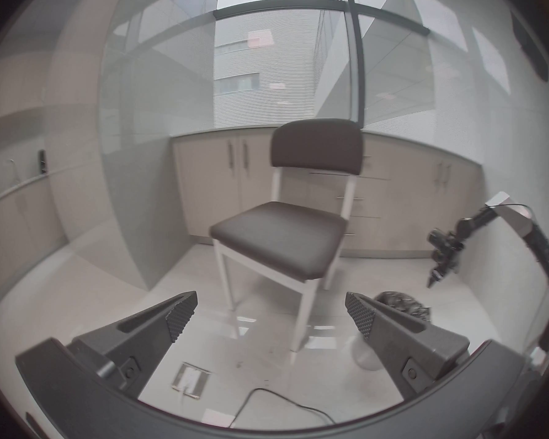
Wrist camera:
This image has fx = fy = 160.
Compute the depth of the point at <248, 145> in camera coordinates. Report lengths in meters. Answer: Roughly 0.758 m.
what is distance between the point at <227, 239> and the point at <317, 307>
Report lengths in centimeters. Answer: Roughly 56.7 cm.
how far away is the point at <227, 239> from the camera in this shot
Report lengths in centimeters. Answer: Roughly 43.6 cm.
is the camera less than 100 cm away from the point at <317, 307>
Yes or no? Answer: Yes.
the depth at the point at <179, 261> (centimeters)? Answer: Roughly 94.9 cm.
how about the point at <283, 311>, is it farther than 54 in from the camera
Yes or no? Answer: No.
